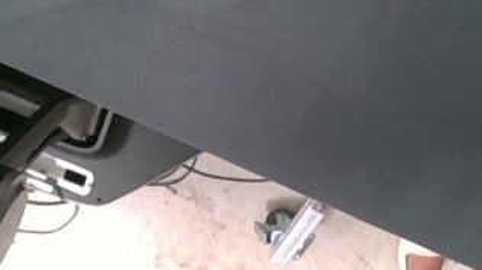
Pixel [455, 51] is 0 mm above the table.
